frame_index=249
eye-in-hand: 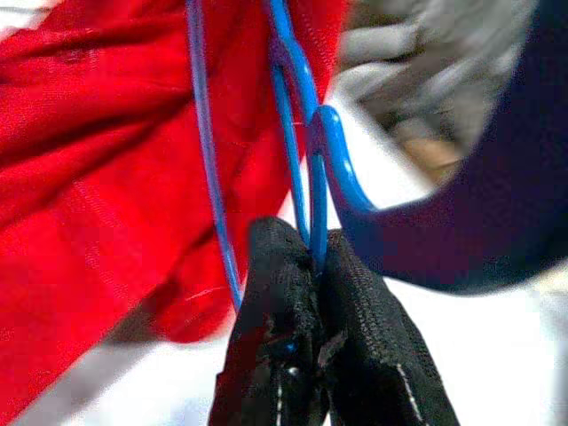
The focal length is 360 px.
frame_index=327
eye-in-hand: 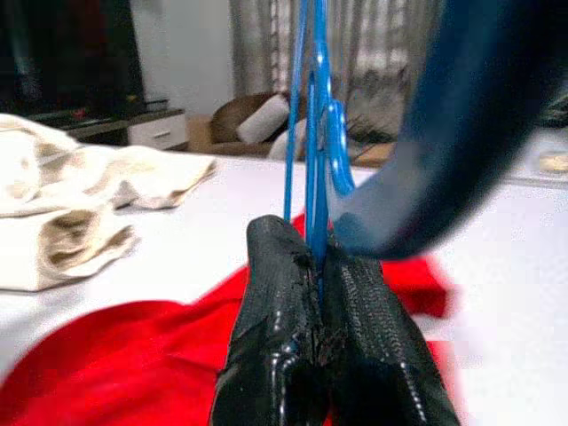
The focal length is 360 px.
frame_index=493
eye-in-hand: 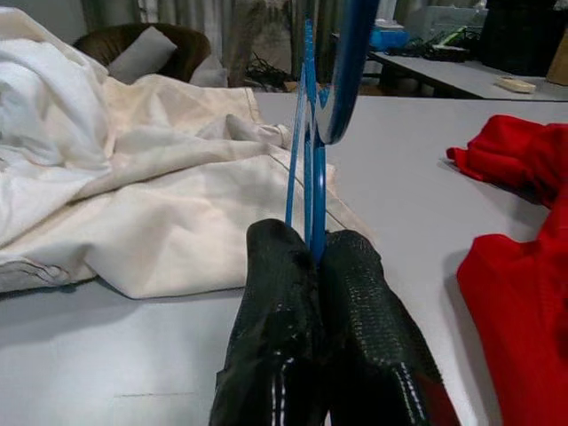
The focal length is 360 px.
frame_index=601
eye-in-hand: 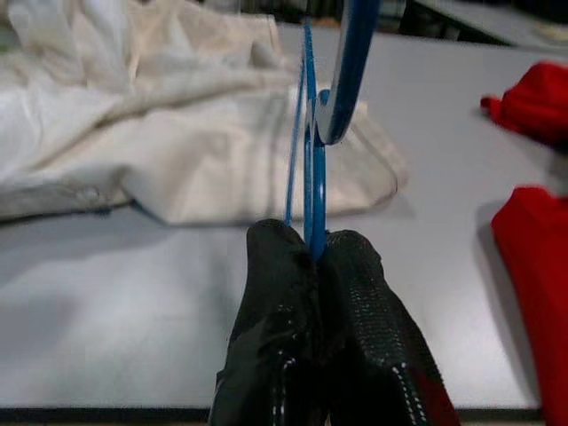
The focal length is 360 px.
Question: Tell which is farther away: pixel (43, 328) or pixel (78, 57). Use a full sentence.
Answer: Depth comparison of pixel (43, 328) and pixel (78, 57): the farther is pixel (78, 57).

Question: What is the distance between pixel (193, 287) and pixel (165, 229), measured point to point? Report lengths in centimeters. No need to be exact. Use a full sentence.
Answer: The real-world distance between pixel (193, 287) and pixel (165, 229) is approximately 5 cm.

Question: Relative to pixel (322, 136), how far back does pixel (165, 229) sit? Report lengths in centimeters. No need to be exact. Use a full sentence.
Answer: Seen from the camera, pixel (165, 229) lies further off than pixel (322, 136) by about 15 cm.

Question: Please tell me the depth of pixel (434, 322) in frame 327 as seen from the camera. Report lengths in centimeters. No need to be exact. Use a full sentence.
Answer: Relative to the camera, pixel (434, 322) in frame 327 sits at a depth of 31 cm.

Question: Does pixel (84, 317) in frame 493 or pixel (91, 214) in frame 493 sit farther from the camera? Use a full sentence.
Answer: Between pixel (84, 317) in frame 493 and pixel (91, 214) in frame 493, the greater distance from the camera belongs to pixel (91, 214) in frame 493.

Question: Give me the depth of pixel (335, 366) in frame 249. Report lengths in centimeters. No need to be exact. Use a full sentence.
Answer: The camera sees pixel (335, 366) in frame 249 at a depth of 6 cm.

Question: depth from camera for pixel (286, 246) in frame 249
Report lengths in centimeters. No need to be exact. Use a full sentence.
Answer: Relative to the camera, pixel (286, 246) in frame 249 sits at a depth of 8 cm.

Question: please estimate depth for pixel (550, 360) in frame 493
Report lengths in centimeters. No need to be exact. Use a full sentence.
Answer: The z-distance from the camera to pixel (550, 360) in frame 493 is 17 cm.

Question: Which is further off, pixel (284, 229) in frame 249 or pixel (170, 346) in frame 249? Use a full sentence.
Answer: Of pixel (284, 229) in frame 249 and pixel (170, 346) in frame 249, the one with the larger depth is pixel (170, 346) in frame 249.

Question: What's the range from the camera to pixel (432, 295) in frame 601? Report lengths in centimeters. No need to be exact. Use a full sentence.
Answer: The distance from the camera to pixel (432, 295) in frame 601 is 21 cm.

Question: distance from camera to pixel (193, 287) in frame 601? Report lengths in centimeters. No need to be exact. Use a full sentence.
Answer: Relative to the camera, pixel (193, 287) in frame 601 sits at a depth of 19 cm.

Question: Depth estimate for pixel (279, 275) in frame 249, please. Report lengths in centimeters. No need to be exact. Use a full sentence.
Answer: In camera coordinates, pixel (279, 275) in frame 249 has a depth of 7 cm.

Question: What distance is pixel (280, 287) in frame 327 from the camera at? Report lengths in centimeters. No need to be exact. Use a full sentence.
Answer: Along the camera's viewing axis, pixel (280, 287) in frame 327 is 7 cm out.

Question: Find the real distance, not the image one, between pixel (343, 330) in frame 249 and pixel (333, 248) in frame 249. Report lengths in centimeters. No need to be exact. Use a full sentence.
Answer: A straight line from pixel (343, 330) in frame 249 to pixel (333, 248) in frame 249 would be 2 cm long.

